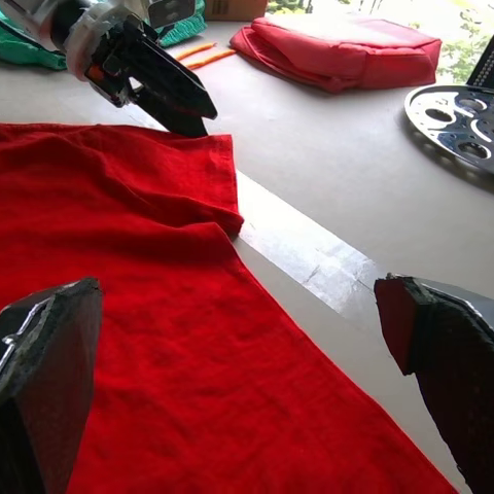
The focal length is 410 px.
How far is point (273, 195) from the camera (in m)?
0.313
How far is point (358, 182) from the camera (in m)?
0.335
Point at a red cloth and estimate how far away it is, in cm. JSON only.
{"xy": [343, 51], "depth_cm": 45.2}
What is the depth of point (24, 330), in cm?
6.9
